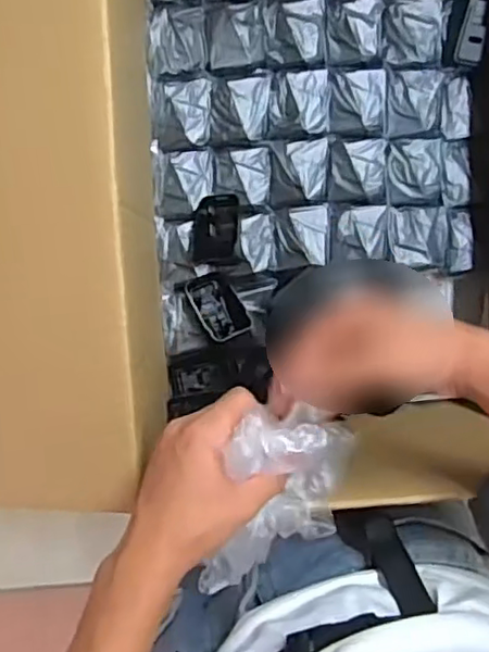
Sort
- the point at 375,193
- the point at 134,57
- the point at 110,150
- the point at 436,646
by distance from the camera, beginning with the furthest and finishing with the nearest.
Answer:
the point at 375,193 > the point at 134,57 > the point at 110,150 > the point at 436,646

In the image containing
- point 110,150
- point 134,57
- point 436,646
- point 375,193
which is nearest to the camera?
point 436,646

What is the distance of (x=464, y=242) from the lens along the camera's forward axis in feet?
2.245

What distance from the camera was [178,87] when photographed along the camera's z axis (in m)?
0.659

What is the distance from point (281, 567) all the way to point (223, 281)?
285 millimetres

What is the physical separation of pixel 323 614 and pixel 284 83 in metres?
0.486

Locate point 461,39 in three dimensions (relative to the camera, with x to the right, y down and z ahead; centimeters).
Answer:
(21.3, -28.2, 63.5)

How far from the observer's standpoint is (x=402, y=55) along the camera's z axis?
654mm

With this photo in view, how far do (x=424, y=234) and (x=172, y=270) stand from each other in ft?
0.868

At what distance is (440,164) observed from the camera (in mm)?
678

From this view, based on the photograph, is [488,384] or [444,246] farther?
[444,246]

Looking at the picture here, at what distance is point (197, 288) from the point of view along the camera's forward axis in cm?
68.1

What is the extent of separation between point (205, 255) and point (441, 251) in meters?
0.248

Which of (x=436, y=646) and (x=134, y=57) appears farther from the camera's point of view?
(x=134, y=57)

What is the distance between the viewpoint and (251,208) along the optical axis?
26.81 inches

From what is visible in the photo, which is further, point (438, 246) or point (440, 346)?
point (438, 246)

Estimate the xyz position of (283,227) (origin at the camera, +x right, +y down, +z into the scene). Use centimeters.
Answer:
(4.1, -10.3, 69.0)

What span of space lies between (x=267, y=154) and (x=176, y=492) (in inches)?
15.39

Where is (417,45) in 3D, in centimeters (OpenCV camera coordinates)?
(17.4, -28.2, 65.0)

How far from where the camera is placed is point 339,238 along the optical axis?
0.686m

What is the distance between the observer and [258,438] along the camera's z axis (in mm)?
419

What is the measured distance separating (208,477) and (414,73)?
1.535ft

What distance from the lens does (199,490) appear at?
415 mm
